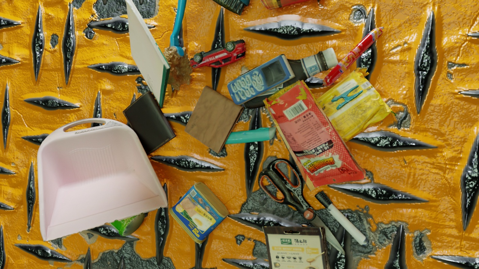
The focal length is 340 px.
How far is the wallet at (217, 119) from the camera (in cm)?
73.1
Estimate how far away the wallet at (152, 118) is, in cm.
78.4
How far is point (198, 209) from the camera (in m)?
0.709
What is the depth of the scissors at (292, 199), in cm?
68.0
